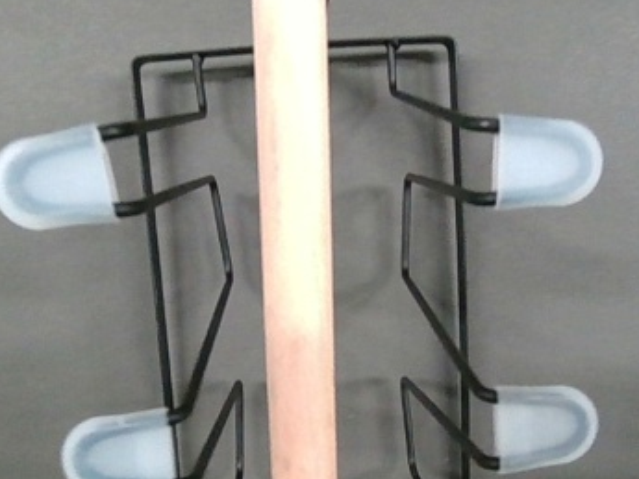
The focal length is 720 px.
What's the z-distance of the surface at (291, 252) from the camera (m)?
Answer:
0.136
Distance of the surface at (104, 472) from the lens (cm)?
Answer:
15.5
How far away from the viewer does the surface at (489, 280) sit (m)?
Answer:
0.320
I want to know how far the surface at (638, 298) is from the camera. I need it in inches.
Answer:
12.6
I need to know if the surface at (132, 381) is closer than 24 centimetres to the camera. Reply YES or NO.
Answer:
NO
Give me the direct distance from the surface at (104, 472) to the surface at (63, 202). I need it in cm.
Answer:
5.9
